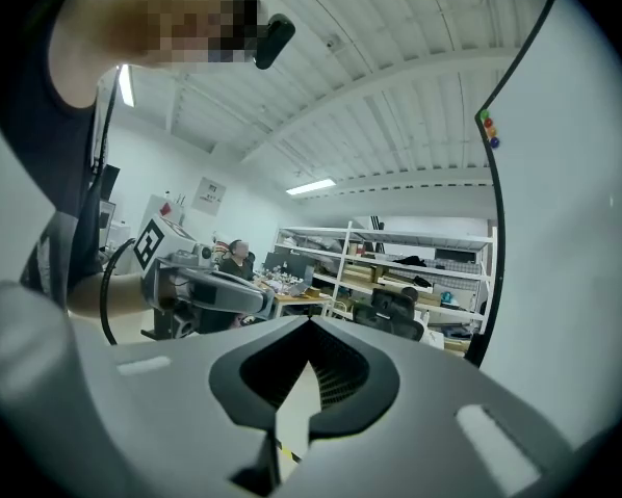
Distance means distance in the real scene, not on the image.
How far apart, point to point, are the point at (370, 199) and the point at (381, 277)? No need to be exact.
Answer:
1.6 metres
What distance is the point at (312, 208) from the camera at? No need to be exact.
Answer:
3.8 metres
What's the distance to the point at (206, 147) from the camera position? No need to be exact.
Answer:
2.2 metres
Depth of the point at (381, 277) from the viewer? No need to be exact.
Answer:
2.0 metres
